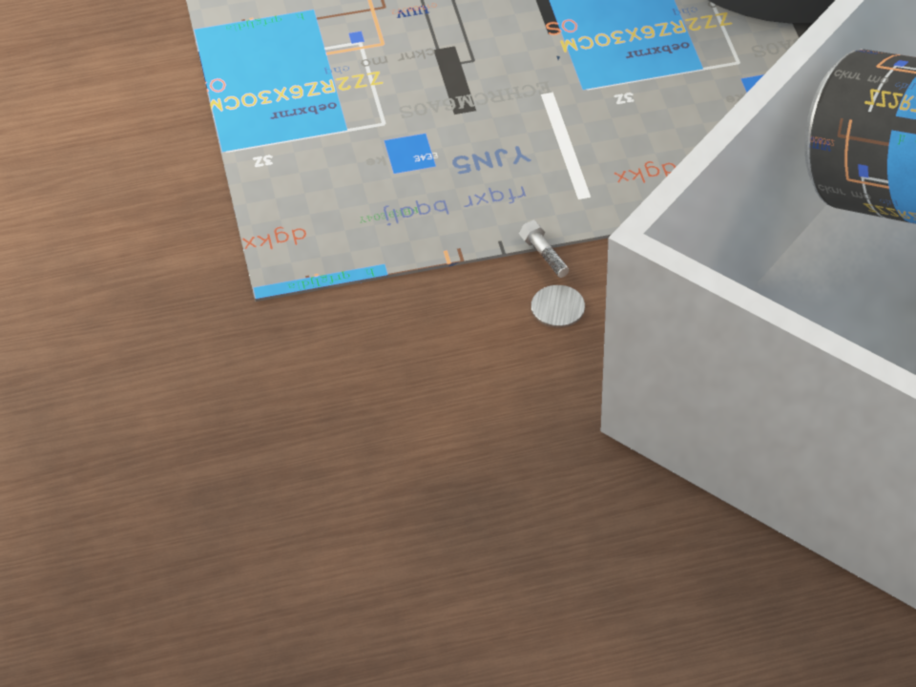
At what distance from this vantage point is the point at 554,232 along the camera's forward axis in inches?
43.33

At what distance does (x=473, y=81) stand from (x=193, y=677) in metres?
0.350

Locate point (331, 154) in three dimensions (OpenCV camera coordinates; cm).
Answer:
(-5.9, -8.8, 113.5)

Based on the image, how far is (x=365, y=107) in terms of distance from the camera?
115.5 cm

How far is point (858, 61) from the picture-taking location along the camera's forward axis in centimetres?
98.2

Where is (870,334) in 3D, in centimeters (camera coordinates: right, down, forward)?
(17.8, -0.4, 105.4)

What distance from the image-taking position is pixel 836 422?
920mm

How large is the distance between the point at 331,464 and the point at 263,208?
150 millimetres

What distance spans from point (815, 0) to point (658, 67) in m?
0.082

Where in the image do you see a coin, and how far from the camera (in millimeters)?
[557, 306], 1072 millimeters

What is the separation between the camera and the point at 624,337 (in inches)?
38.23

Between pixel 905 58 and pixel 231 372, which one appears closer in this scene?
pixel 905 58

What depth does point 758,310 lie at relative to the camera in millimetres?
910

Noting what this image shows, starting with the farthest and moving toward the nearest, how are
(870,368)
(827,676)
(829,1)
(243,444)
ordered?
(829,1)
(243,444)
(827,676)
(870,368)

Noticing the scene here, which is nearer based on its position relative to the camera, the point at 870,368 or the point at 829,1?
the point at 870,368

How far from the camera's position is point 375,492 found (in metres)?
1.010

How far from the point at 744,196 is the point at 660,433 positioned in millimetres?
105

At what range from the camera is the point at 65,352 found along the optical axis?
106.3cm
